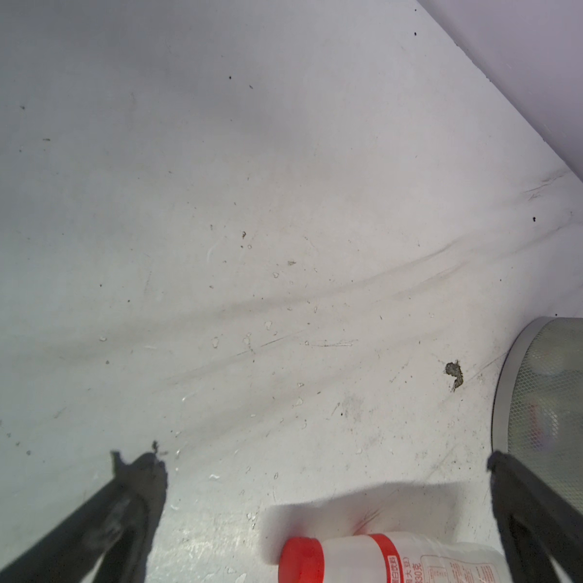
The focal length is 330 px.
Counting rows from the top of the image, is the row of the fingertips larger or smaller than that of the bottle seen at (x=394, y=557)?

smaller

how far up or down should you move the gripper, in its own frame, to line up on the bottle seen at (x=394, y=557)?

down by 164 millimeters

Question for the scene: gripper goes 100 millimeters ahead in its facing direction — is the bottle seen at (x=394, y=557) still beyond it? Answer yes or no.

no

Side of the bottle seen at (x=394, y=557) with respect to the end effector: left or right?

right

